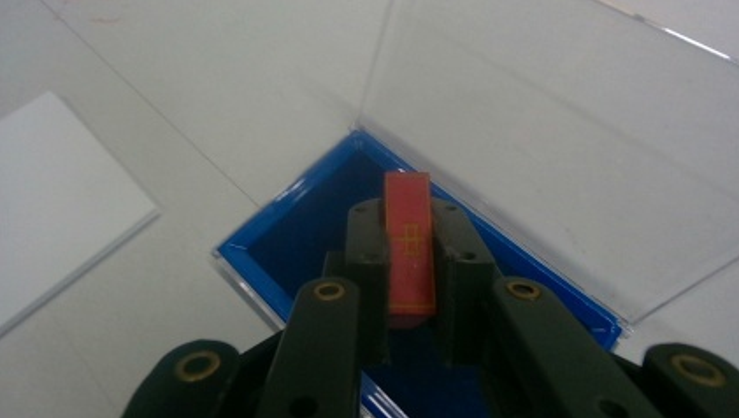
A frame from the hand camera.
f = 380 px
Question: What distance is pixel <534, 206> from the camera at?
Answer: about 17.6 cm

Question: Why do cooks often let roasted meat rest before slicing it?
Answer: Resting helps the meat hold on to more of its juices when it is cut.

Question: How far is the red block seen at <409, 253> from me, looking through this camera?
Answer: about 9.0 cm

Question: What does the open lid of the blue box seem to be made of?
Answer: It seems to be made of clear plastic.

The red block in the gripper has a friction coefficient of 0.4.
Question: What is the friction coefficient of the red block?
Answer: It is 0.4.

Question: Check which of pixel <343, 115> and pixel <244, 362> is farther from the camera.
Answer: pixel <343, 115>

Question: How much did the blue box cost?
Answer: I can't tell the price of the box from the photo.

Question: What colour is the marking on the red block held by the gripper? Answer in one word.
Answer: Yellow

